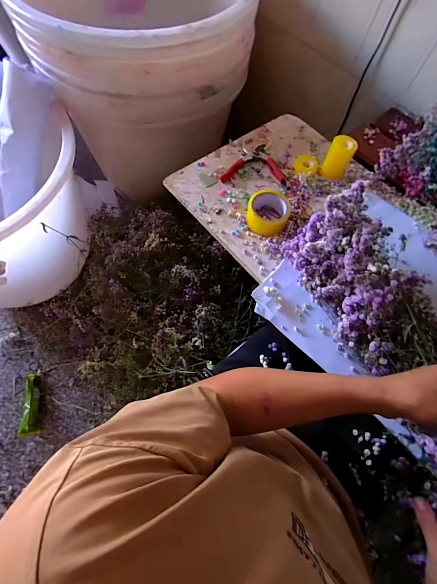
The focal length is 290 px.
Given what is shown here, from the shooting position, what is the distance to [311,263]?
0.597 metres

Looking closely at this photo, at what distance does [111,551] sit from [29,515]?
46mm

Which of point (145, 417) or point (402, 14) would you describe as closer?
point (145, 417)

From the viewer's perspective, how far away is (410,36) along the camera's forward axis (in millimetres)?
881

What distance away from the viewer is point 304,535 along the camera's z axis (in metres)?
0.259

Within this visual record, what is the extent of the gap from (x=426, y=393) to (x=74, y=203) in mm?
1434

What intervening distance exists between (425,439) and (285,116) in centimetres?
89.7

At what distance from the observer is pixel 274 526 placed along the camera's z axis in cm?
23.9

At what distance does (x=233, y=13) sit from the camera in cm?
77.9

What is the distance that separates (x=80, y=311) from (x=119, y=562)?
3.657 feet

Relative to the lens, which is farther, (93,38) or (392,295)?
(93,38)

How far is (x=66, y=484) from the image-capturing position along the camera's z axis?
16.7 centimetres

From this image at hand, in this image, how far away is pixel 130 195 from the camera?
132.8cm

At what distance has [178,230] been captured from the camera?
101.1 centimetres

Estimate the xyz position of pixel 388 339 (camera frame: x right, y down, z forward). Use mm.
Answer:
(304, 86, 522)

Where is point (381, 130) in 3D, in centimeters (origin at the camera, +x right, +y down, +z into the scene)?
(52.4, -52.0, 93.8)

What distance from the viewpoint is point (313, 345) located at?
577 mm

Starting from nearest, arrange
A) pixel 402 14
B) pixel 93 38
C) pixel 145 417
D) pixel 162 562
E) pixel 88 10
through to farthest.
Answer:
1. pixel 162 562
2. pixel 145 417
3. pixel 93 38
4. pixel 402 14
5. pixel 88 10

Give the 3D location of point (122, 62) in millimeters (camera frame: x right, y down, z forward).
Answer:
(-251, -597, 761)

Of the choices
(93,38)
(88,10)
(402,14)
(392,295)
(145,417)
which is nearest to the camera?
(145,417)

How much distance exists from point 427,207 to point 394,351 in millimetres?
455

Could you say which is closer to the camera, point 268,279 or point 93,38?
point 268,279

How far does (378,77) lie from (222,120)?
55.2 cm
